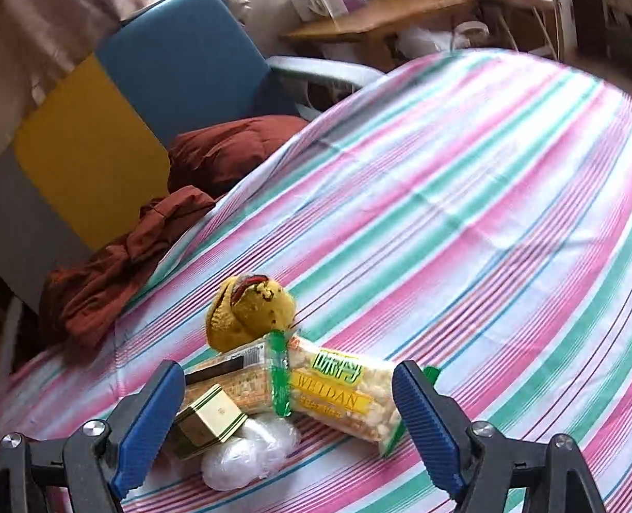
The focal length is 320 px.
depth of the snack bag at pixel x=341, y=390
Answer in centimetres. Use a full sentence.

The distance from the camera to the snack bag at pixel x=341, y=390 is 18.1cm.

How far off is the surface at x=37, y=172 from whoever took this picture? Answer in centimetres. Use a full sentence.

The z-distance from the camera to the surface at x=37, y=172 is 63.0cm.

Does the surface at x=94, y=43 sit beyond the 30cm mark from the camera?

Yep.

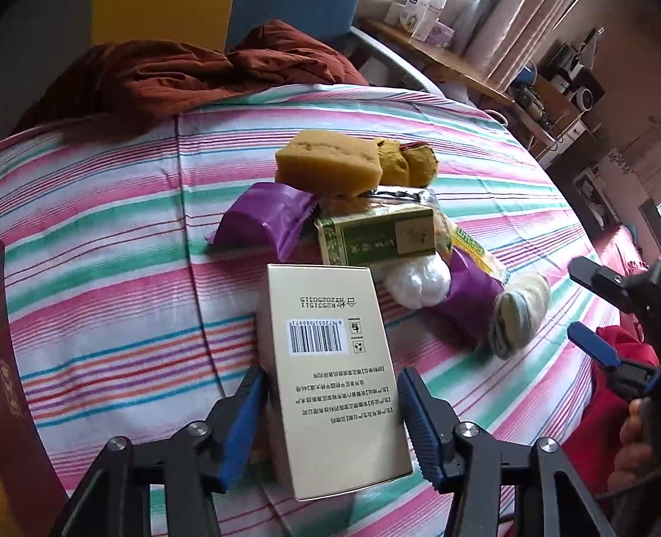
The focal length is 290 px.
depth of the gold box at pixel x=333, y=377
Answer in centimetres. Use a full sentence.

The distance from the camera to the gold box at pixel x=333, y=377 is 10.1cm.

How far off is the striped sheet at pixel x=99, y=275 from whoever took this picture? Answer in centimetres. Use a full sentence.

The z-distance from the camera to the striped sheet at pixel x=99, y=275 is 13.3cm.

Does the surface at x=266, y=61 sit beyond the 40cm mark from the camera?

Nope.

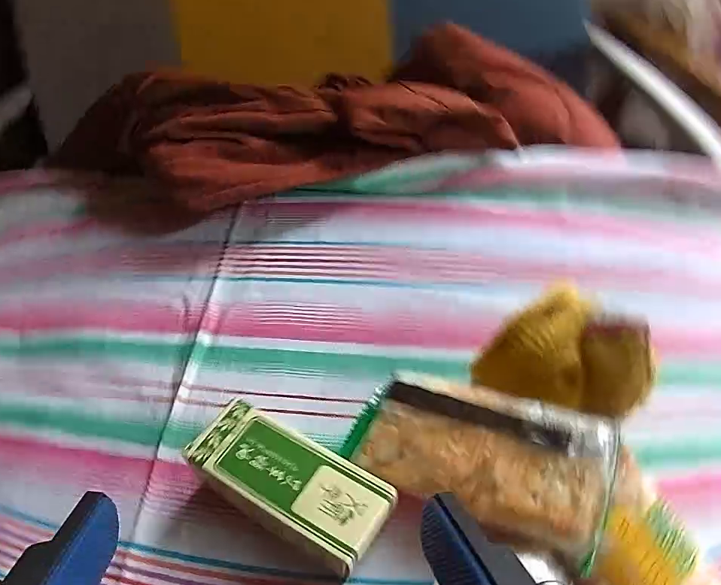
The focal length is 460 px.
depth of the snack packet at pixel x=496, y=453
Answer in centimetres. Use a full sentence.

The distance from the camera to the snack packet at pixel x=496, y=453 is 15.6cm.

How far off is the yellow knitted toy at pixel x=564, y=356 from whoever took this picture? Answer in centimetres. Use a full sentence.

The z-distance from the camera to the yellow knitted toy at pixel x=564, y=356 is 17.4cm.

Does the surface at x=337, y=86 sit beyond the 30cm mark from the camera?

Yep.

